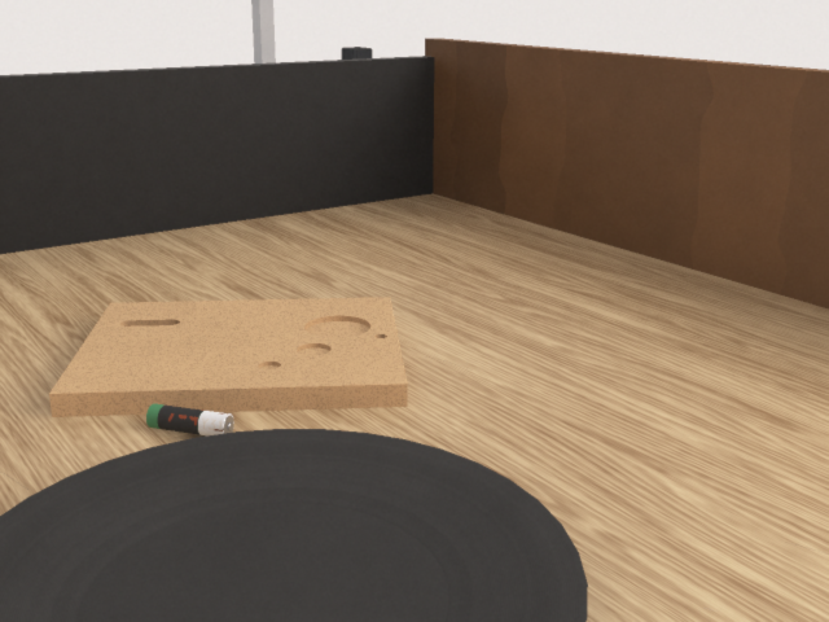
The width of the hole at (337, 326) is 0.048 m.
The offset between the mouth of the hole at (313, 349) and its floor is 0.003 m.
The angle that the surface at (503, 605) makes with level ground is 13°.
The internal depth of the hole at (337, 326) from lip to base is 0.004 m.
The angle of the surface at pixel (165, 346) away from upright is 90°.
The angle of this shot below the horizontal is 19°.
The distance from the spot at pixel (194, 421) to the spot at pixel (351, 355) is 0.125 m.
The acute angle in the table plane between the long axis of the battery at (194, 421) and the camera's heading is 73°.
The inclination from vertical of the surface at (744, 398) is 90°.
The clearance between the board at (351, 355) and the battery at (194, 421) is 0.011 m.
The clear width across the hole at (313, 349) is 0.023 m.
